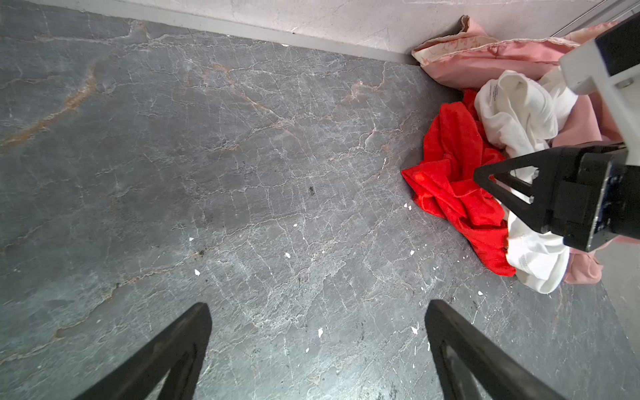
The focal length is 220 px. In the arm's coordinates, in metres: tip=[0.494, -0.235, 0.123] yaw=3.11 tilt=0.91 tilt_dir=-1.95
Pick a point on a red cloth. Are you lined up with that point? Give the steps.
Red cloth: at (453, 180)
Where the gripper would land if it went straight down: (266, 302)
Error right in the picture ≈ 0.214 m
Error up in the picture ≈ 0.123 m
Picture right, in the arm's axes = (cos(yaw), sin(yaw)) = (cos(3.11), sin(3.11)) = (-1.000, 0.032)
Picture up, in the arm's axes = (-sin(yaw), cos(yaw)) = (-0.032, -1.000)
Move = error right * picture right + error up * picture up = 0.214 * (-1.000, 0.032) + 0.123 * (-0.032, -1.000) = (-0.218, -0.116) m
New position = tip + move = (0.494, -0.235) + (-0.218, -0.116) = (0.276, -0.351) m
Distance to move = sqrt((-0.218)^2 + (-0.116)^2) = 0.247 m
Lined up (within 0.02 m)? 0.247 >= 0.02, so no
